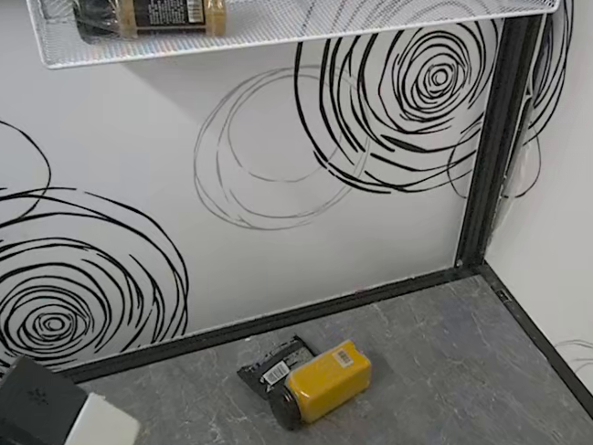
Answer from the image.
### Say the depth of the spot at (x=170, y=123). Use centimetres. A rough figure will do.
63 centimetres

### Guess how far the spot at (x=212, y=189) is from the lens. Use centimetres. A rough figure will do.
69 centimetres

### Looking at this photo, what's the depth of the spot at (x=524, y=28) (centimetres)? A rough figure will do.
66 centimetres

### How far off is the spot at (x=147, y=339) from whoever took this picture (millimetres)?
771 millimetres

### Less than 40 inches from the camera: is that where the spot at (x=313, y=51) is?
yes

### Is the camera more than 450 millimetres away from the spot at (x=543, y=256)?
yes

